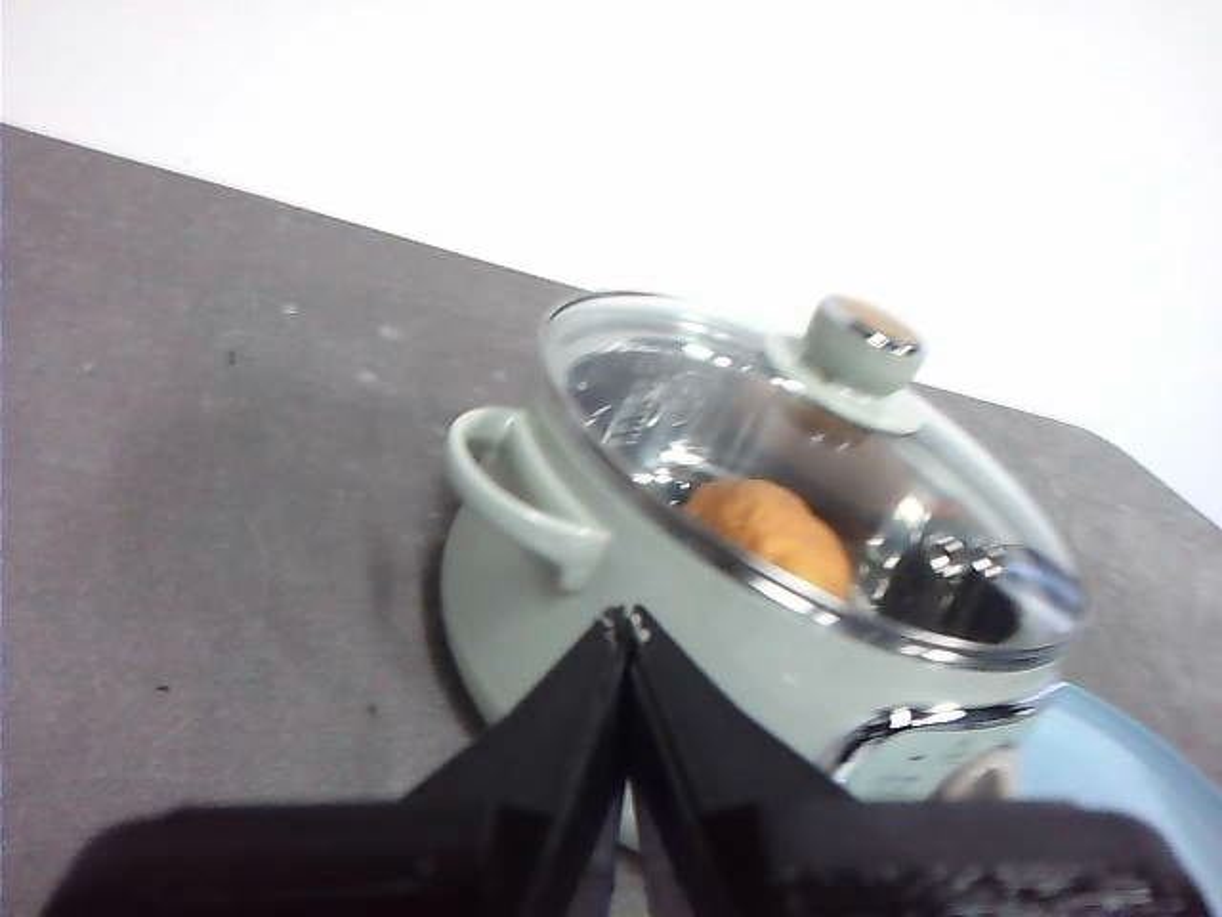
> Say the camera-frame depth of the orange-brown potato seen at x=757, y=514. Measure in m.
0.362 meters.
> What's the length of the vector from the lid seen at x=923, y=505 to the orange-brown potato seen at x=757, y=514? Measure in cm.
10.5 centimeters.
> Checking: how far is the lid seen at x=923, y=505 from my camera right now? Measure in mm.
419 millimeters.
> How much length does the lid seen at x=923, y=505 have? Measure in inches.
9.3 inches.
